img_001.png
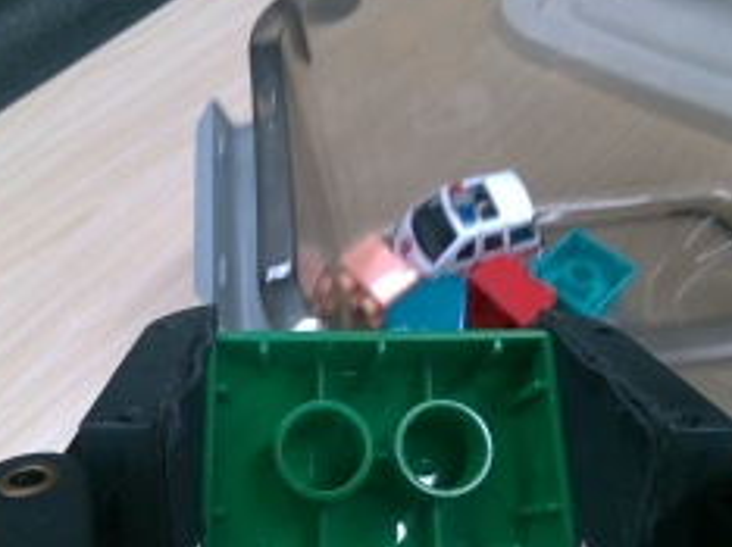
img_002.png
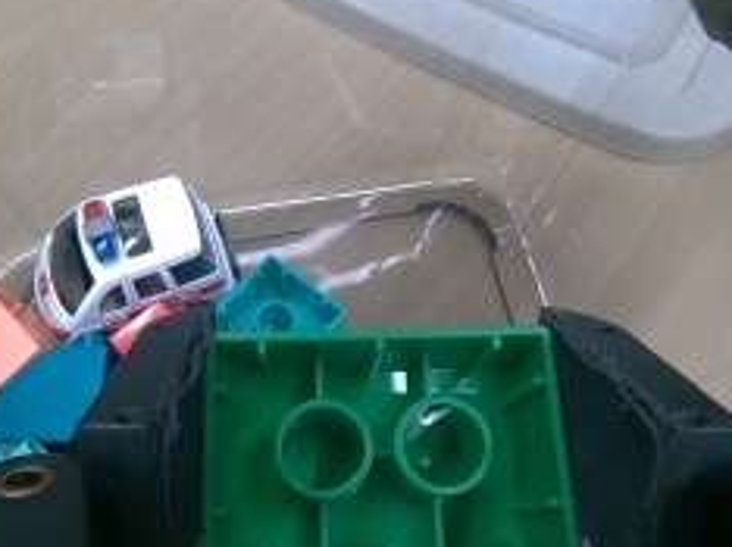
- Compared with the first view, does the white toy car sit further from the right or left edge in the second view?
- Right.
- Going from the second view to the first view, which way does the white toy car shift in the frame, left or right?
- Right.
